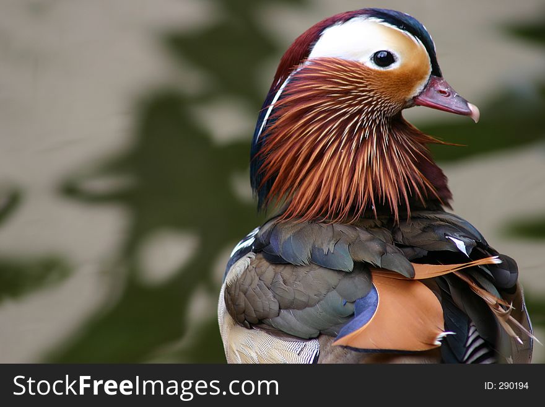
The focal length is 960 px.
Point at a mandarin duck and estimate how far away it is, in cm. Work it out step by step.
Position in the image: (364, 217)
Endpoints: (334, 16), (386, 360)
Size in pixels = √((386 - 334)² + (360 - 16)²) = 348 px
Real size ≈ 16.5 cm
Depth = focal length × real size / size in pixels = 960 × 16.5 / 348 = 45.5 cm
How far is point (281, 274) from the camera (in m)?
0.446
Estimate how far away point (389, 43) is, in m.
0.447
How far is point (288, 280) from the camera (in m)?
0.442
